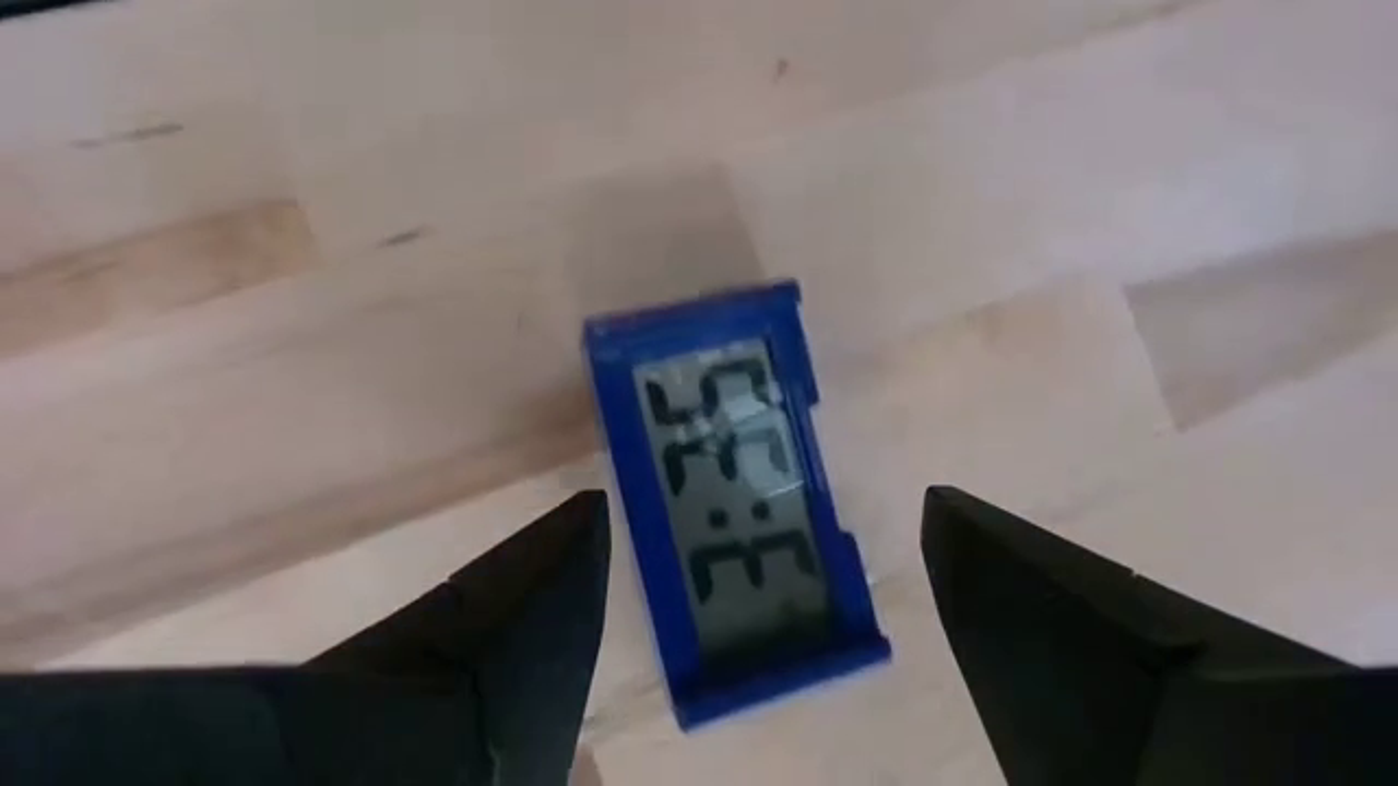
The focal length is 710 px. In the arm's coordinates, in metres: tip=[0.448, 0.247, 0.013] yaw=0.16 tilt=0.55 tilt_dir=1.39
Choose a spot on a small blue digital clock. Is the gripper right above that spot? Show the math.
Small blue digital clock: at (759, 603)
Going straight down, the gripper lands at: (782, 513)
Offset right in the picture ≈ -0.004 m
Offset up in the picture ≈ -0.014 m
Picture right, in the arm's axes = (cos(yaw), sin(yaw)) = (cos(0.16), sin(0.16)) = (0.987, 0.159)
Picture up, in the arm's axes = (-sin(yaw), cos(yaw)) = (-0.159, 0.987)
Move = offset right × picture right + offset up × picture up = -0.004 × (0.987, 0.159) + (-0.014) × (-0.159, 0.987) = (-0.002, -0.014) m
New position = tip + move = (0.448, 0.247) + (-0.002, -0.014) = (0.446, 0.233) m
Length of the move = √((-0.002)² + (-0.014)²) = 0.014 m
Lined up (within 0.02 m)? 0.014 < 0.02, so yes
